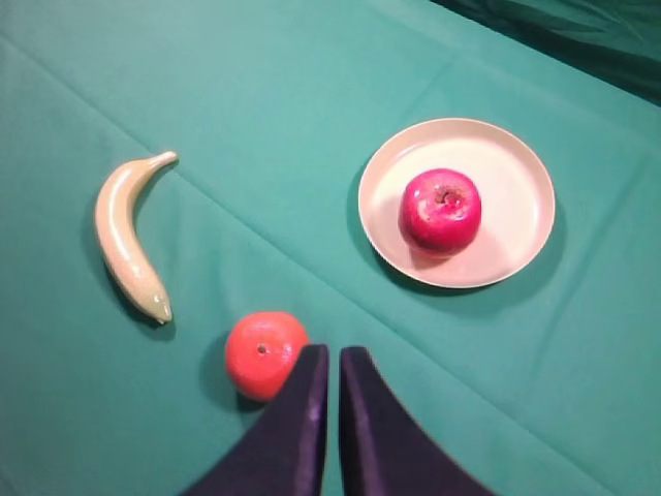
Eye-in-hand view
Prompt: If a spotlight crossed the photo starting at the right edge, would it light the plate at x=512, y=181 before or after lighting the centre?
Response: Before

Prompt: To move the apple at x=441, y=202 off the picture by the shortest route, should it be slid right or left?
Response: Right

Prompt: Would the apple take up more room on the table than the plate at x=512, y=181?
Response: No

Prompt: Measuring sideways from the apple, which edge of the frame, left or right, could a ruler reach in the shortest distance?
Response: Right

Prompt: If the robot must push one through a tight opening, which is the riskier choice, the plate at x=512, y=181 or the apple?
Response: The plate

